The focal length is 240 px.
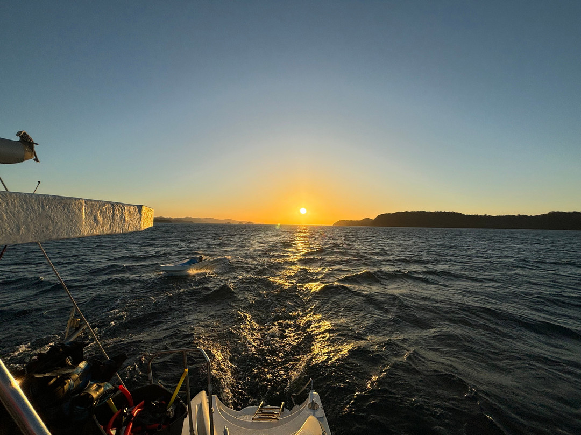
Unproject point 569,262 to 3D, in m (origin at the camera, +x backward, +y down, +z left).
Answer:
(-29.83, 5.61, -34.82)

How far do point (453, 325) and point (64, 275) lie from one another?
2627 cm

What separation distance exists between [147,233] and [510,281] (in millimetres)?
88199

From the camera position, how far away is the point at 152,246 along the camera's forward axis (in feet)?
132

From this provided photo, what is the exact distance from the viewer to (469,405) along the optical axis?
6379mm

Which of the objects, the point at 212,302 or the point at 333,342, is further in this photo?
the point at 212,302

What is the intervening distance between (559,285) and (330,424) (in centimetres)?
2328

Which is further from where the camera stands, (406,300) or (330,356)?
(406,300)

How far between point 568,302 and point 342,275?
13.5m

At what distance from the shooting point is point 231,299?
1404 centimetres

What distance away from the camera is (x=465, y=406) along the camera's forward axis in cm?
636

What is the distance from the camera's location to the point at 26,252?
34.8 metres

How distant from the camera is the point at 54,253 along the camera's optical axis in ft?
105

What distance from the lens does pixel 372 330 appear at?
1033cm

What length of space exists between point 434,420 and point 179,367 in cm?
756

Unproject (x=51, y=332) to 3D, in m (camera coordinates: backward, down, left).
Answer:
(-9.84, 4.73, 9.85)

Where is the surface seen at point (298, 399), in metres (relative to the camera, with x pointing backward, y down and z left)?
(-6.52, 4.96, -0.21)

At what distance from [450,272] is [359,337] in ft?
55.9

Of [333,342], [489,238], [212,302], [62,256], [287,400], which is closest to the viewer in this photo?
[287,400]

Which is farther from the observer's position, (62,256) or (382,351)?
(62,256)

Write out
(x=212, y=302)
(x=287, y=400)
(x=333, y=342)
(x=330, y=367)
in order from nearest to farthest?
1. (x=287, y=400)
2. (x=330, y=367)
3. (x=333, y=342)
4. (x=212, y=302)

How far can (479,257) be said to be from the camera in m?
32.7

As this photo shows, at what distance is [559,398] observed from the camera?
264 inches
